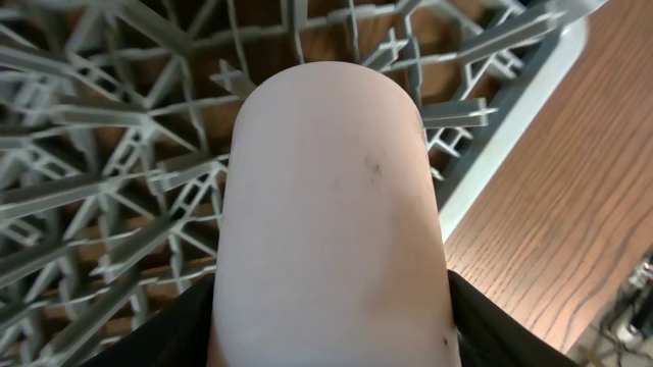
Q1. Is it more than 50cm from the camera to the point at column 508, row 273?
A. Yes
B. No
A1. B

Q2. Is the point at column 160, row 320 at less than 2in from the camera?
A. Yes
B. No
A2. B

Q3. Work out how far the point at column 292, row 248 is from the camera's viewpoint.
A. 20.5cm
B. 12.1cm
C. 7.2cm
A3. C

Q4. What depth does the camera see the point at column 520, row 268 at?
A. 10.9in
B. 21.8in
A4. A

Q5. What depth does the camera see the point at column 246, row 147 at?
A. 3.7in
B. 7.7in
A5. A

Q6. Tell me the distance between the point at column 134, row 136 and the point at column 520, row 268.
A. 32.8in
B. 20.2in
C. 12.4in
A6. C

